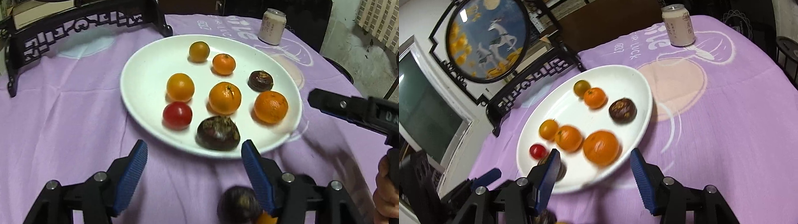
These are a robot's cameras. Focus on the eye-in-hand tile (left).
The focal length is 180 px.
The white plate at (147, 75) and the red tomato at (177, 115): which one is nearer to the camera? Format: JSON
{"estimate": "red tomato"}
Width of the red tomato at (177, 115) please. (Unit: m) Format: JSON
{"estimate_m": 0.031}
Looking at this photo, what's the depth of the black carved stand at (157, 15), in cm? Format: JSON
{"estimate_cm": 38.2}
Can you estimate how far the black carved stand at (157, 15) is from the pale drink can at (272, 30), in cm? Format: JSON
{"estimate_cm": 28.9}
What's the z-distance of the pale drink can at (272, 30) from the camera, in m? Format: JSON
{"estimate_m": 0.406}
